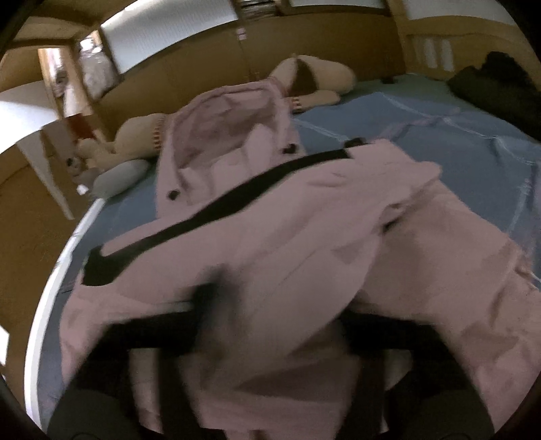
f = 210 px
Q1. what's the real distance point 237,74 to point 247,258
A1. Straight line: 1042 mm.

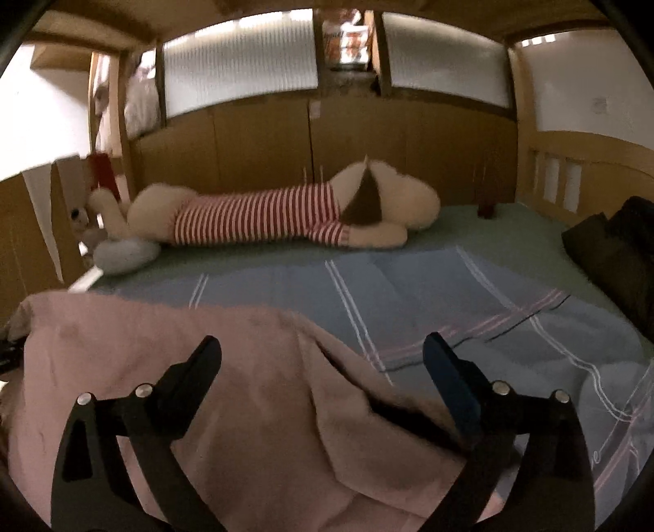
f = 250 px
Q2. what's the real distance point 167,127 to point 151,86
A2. Straight line: 256 mm.

